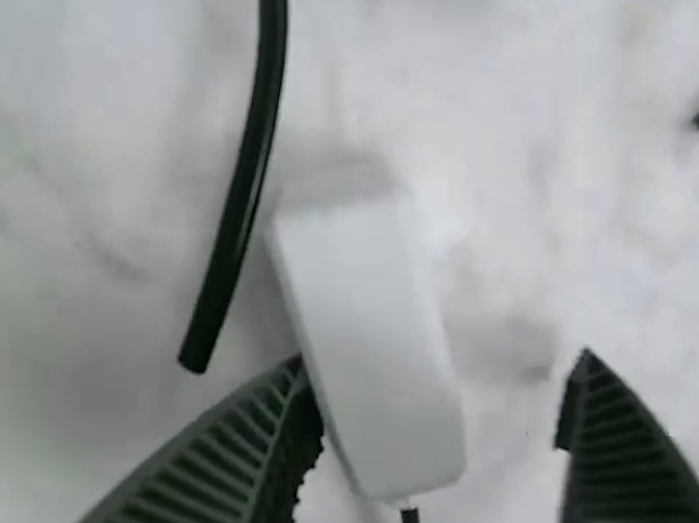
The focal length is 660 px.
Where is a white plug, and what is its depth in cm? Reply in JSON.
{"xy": [338, 229], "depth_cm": 10.6}
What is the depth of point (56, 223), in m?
0.124
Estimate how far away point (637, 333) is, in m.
0.127
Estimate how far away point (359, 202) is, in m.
0.106
